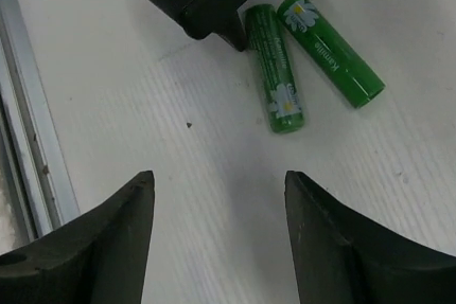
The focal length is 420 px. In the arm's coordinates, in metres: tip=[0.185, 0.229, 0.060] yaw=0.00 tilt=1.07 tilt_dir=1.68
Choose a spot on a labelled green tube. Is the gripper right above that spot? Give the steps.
Labelled green tube: pixel (263, 25)
Spot straight below the gripper: (247, 187)
Error right in the picture ~ 0.014 m
Error up in the picture ~ 0.082 m
Picture right, in the arm's axes = (cos(yaw), sin(yaw)) = (cos(0.00), sin(0.00)) = (1.000, 0.000)
Picture up, in the arm's axes = (-sin(yaw), cos(yaw)) = (0.000, 1.000)
Move = error right * picture right + error up * picture up = 0.014 * (1.000, 0.000) + 0.082 * (0.000, 1.000) = (0.014, 0.082) m
Goal = tip + move = (0.185, 0.229) + (0.014, 0.082) = (0.199, 0.311) m
Distance to move = sqrt(0.014**2 + 0.082**2) = 0.083 m
Lined up (within 0.02 m)? 0.083 >= 0.02, so no
